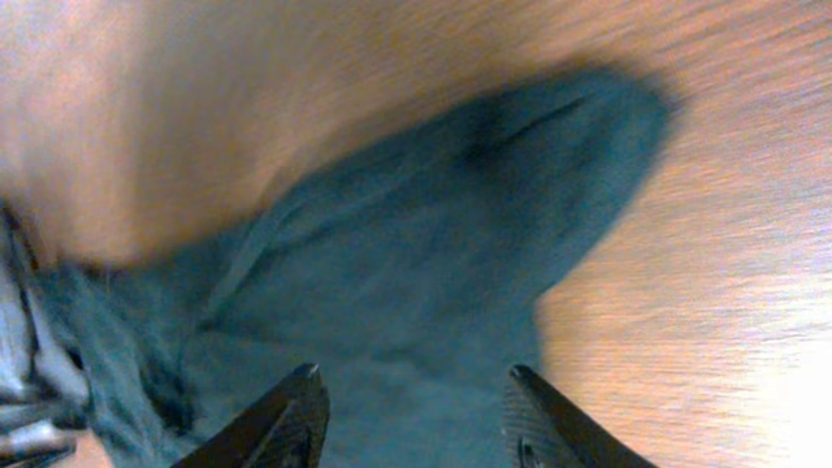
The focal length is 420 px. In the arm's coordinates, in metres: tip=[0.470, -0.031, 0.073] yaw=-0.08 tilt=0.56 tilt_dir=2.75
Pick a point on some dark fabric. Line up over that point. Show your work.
Dark fabric: at (380, 281)
Spot straight below the gripper: (520, 278)
Gap right in the picture: about -0.066 m
Gap up in the picture: about -0.015 m
Picture right, in the arm's axes = (cos(yaw), sin(yaw)) = (cos(-0.08), sin(-0.08)) = (0.997, -0.080)
Picture up, in the arm's axes = (-sin(yaw), cos(yaw)) = (0.080, 0.997)
Move = gap right * picture right + gap up * picture up = -0.066 * (0.997, -0.080) + (-0.015) * (0.080, 0.997) = (-0.067, -0.010) m
Goal = tip + move = (0.470, -0.031) + (-0.067, -0.010) = (0.403, -0.041) m
Distance to move = sqrt((-0.067)^2 + (-0.010)^2) = 0.068 m
Already lined up (within 0.02 m)? 0.068 >= 0.02, so no
